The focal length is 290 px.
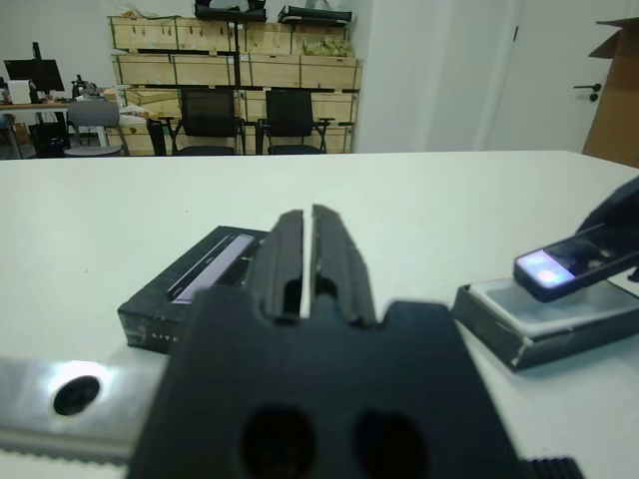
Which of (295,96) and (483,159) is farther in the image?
(295,96)

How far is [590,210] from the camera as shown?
0.38 m

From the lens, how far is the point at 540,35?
228.7cm

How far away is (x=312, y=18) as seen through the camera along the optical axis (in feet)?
8.22

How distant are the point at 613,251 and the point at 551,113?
2978mm

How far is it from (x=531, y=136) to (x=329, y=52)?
1883mm

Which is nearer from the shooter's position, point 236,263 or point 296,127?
point 236,263

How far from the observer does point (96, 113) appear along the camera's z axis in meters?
2.31

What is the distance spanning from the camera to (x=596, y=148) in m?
1.87

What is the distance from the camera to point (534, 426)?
0.397 ft

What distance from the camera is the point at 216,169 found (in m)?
0.52

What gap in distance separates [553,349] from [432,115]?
3001 millimetres

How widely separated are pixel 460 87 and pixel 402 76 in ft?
1.82

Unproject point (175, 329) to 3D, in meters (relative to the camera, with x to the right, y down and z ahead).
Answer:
(-0.061, 0.043, 0.143)

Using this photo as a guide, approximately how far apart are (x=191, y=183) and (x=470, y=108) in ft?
9.99

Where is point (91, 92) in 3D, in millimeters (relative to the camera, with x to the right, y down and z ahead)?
(-1842, -1302, 2552)

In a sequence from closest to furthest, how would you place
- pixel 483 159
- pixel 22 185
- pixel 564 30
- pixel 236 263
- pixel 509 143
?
pixel 236 263 < pixel 22 185 < pixel 483 159 < pixel 564 30 < pixel 509 143

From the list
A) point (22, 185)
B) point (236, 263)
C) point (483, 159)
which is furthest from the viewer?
point (483, 159)

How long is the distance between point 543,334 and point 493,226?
20.9 centimetres

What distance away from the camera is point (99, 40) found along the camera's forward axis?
2.82 m

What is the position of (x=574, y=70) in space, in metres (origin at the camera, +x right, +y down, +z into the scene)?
(2.000, -1.254, 2.089)

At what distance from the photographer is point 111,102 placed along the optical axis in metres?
2.33

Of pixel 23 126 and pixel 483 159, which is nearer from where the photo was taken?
pixel 483 159
